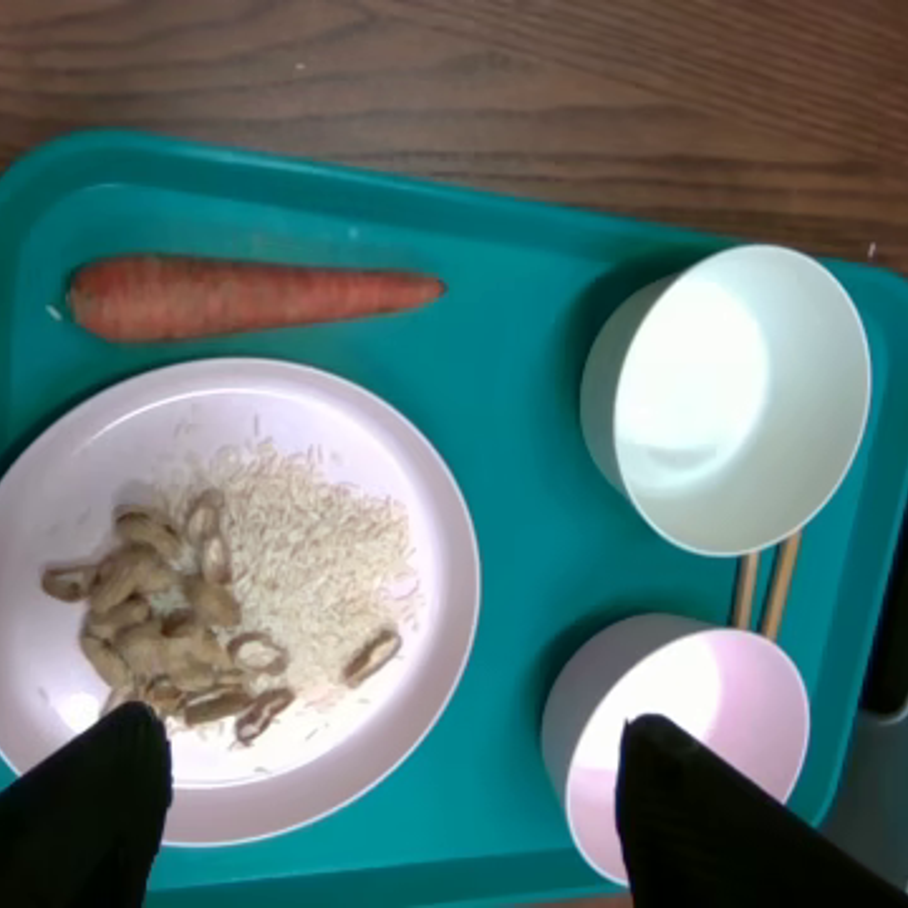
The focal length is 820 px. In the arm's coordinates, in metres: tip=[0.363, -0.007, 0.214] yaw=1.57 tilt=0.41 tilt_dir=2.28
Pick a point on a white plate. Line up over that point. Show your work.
White plate: pixel (210, 404)
Where the gripper would land: (211, 440)
Gap right in the image ≈ 0.000 m
Gap up in the image ≈ 0.013 m
Image right, in the arm's axes = (cos(yaw), sin(yaw)) = (cos(1.57), sin(1.57)) = (0.001, 1.000)
Image up, in the arm's axes = (-sin(yaw), cos(yaw)) = (-1.000, 0.001)
Move = gap right · image right + gap up · image up = 0.000 · (0.001, 1.000) + 0.013 · (-1.000, 0.001) = (-0.013, 0.000) m
Target = tip + move = (0.363, -0.007) + (-0.013, 0.000) = (0.350, -0.007) m
Length of the move = √((-0.013)² + 0.000²) = 0.013 m
Already lined up (within 0.02 m)? 0.013 < 0.02, so yes
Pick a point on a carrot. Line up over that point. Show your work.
Carrot: pixel (145, 298)
Where the gripper would land: (211, 440)
Gap right in the image ≈ -0.021 m
Gap up in the image ≈ 0.049 m
Image right, in the arm's axes = (cos(yaw), sin(yaw)) = (cos(1.57), sin(1.57)) = (0.001, 1.000)
Image up, in the arm's axes = (-sin(yaw), cos(yaw)) = (-1.000, 0.001)
Move = gap right · image right + gap up · image up = -0.021 · (0.001, 1.000) + 0.049 · (-1.000, 0.001) = (-0.049, -0.021) m
Target = tip + move = (0.363, -0.007) + (-0.049, -0.021) = (0.314, -0.028) m
Length of the move = √((-0.049)² + (-0.021)²) = 0.053 m
Already lined up (within 0.02 m)? 0.053 ≥ 0.02, so no
